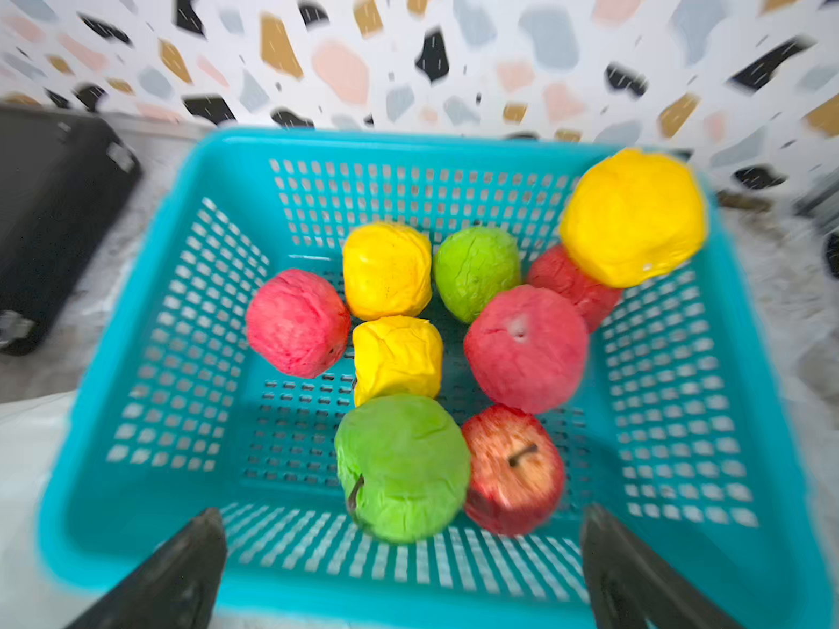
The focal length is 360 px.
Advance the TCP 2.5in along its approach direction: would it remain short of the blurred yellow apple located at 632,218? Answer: yes
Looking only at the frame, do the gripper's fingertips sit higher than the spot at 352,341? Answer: No.
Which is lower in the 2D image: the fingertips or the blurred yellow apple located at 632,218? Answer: In the 2D image, the fingertips appear lower than the blurred yellow apple located at 632,218.
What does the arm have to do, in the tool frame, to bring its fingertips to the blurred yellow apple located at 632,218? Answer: Using the gripper's own axes, the move from the fingertips to the blurred yellow apple located at 632,218 is 5.1in to the right, 1.7in up and 5.8in forward.
